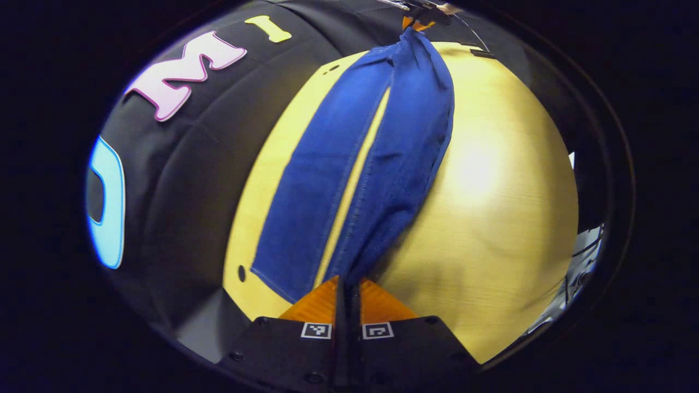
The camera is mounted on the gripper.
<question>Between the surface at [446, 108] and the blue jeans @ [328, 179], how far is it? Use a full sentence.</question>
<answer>The segment joining the blue jeans @ [328, 179] and the surface at [446, 108] has a length of 17.5cm.</answer>
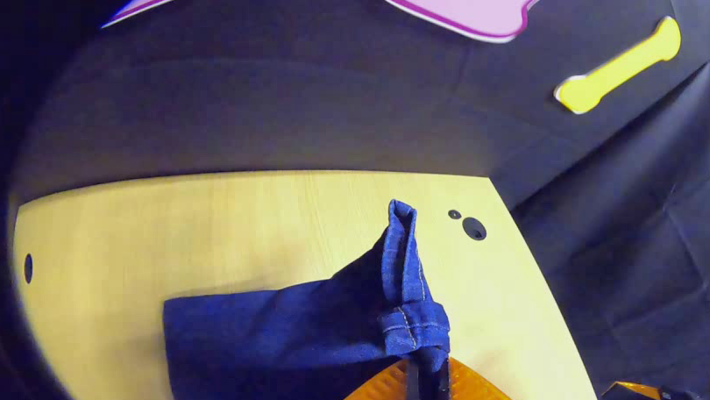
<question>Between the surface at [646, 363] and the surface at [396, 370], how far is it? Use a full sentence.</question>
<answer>The segment joining the surface at [396, 370] and the surface at [646, 363] has a length of 94.5cm.</answer>
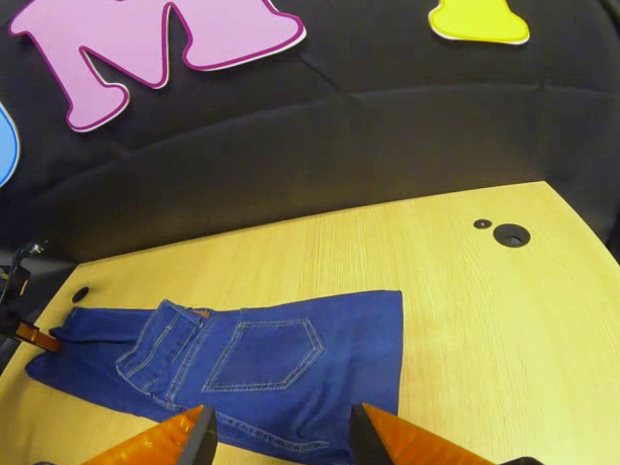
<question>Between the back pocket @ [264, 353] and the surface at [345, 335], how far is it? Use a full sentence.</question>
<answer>The segment joining the surface at [345, 335] and the back pocket @ [264, 353] has a length of 8.9cm.</answer>
